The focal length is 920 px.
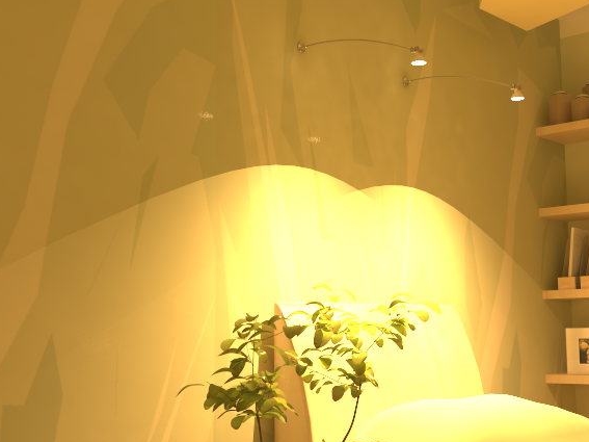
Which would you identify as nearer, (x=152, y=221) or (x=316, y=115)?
(x=152, y=221)

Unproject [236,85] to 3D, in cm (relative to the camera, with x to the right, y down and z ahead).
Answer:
(-19, -44, 302)

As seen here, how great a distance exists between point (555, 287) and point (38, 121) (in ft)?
9.42

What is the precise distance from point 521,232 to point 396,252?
100 cm

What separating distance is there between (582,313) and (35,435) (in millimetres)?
3022

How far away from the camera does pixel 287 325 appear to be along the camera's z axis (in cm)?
295

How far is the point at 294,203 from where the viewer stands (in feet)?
10.4

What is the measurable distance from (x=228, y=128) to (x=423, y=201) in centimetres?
108

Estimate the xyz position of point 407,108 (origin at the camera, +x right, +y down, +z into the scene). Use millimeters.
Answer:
(458, -454, 3710)

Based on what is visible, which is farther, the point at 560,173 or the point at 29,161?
the point at 560,173

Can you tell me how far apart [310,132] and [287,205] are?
30 cm

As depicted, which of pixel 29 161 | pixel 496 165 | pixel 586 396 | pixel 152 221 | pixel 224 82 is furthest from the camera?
pixel 586 396

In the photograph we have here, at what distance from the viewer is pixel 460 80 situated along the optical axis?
13.2 feet

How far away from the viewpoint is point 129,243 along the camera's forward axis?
2.65 metres

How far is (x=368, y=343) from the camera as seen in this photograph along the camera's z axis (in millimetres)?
3193

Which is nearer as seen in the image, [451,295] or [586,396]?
[451,295]

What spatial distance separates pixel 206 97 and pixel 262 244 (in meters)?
0.51

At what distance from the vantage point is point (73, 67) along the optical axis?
257 centimetres

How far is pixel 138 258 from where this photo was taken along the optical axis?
8.77ft

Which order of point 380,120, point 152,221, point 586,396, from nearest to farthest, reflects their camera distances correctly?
point 152,221
point 380,120
point 586,396

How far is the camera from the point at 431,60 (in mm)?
3866

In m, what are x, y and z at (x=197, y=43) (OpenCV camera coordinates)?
(-0.30, -0.56, 2.91)

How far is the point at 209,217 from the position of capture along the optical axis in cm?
288
